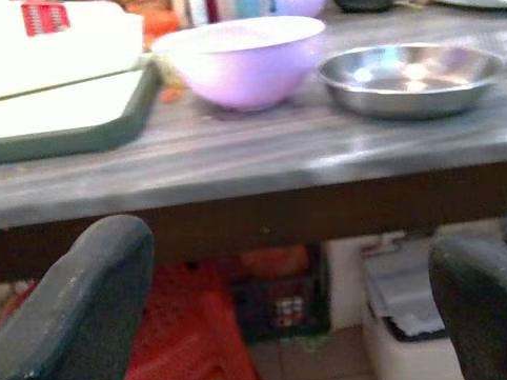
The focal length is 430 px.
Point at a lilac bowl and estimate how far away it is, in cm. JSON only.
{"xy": [244, 64], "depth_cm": 33.9}
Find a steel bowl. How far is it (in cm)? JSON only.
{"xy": [403, 81], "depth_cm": 40.7}
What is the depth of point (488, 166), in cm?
30.4
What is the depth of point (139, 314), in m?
0.09
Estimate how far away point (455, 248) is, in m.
0.09
